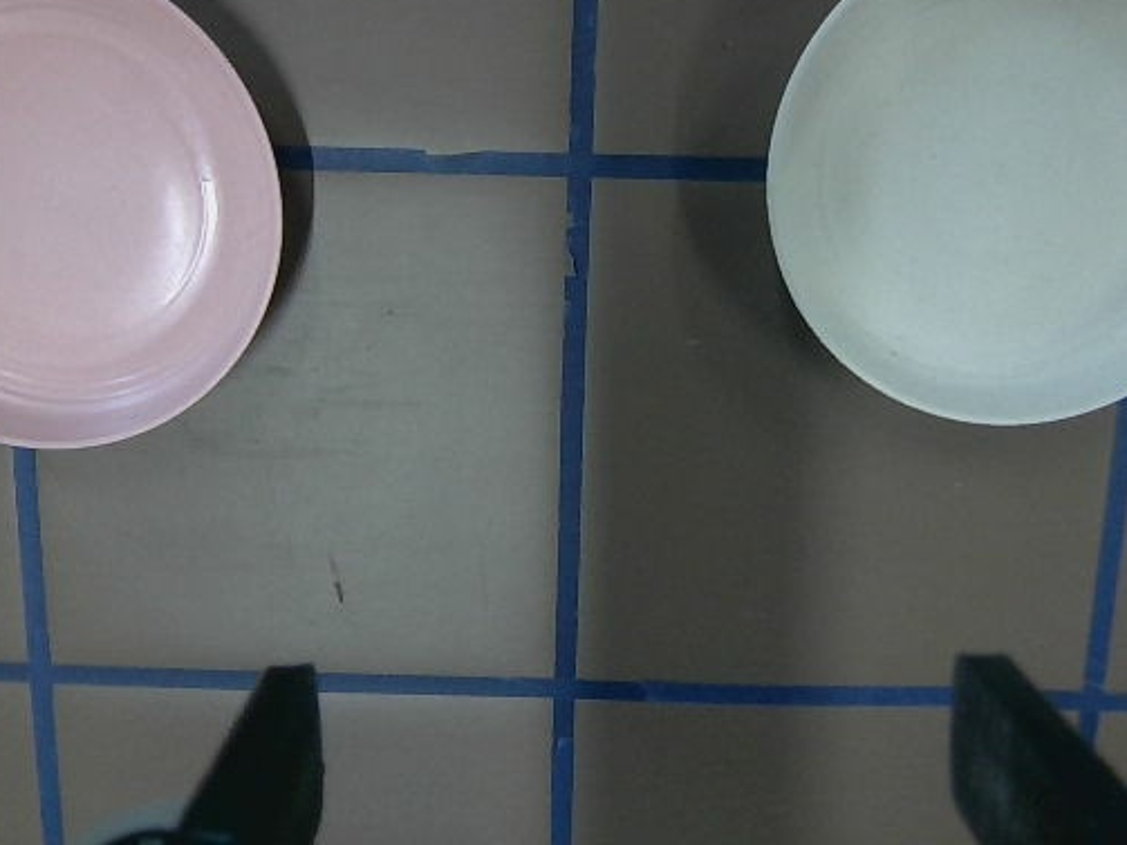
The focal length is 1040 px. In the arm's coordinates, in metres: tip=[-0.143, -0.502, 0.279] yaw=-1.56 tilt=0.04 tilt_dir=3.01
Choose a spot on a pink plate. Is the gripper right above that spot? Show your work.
Pink plate: at (45, 196)
Going straight down, the gripper lands at: (585, 338)
Offset right in the picture ≈ -0.227 m
Offset up in the picture ≈ 0.066 m
Picture right, in the arm's axes = (cos(yaw), sin(yaw)) = (cos(-1.56), sin(-1.56)) = (0.011, -1.000)
Picture up, in the arm's axes = (-sin(yaw), cos(yaw)) = (1.000, 0.011)
Move = offset right * picture right + offset up * picture up = -0.227 * (0.011, -1.000) + 0.066 * (1.000, 0.011) = (0.064, 0.228) m
Goal = tip + move = (-0.143, -0.502) + (0.064, 0.228) = (-0.079, -0.274) m
Distance to move = sqrt(0.064^2 + 0.228^2) = 0.237 m
Lined up (within 0.02 m)? 0.237 >= 0.02, so no
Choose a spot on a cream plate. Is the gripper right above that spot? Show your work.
Cream plate: at (1013, 162)
Going straight down, the gripper lands at: (585, 338)
Offset right in the picture ≈ 0.176 m
Offset up in the picture ≈ 0.072 m
Picture right, in the arm's axes = (cos(yaw), sin(yaw)) = (cos(-1.56), sin(-1.56)) = (0.011, -1.000)
Picture up, in the arm's axes = (-sin(yaw), cos(yaw)) = (1.000, 0.011)
Move = offset right * picture right + offset up * picture up = 0.176 * (0.011, -1.000) + 0.072 * (1.000, 0.011) = (0.074, -0.175) m
Goal = tip + move = (-0.143, -0.502) + (0.074, -0.175) = (-0.069, -0.677) m
Distance to move = sqrt(0.074^2 + (-0.175)^2) = 0.190 m
Lined up (within 0.02 m)? 0.190 >= 0.02, so no
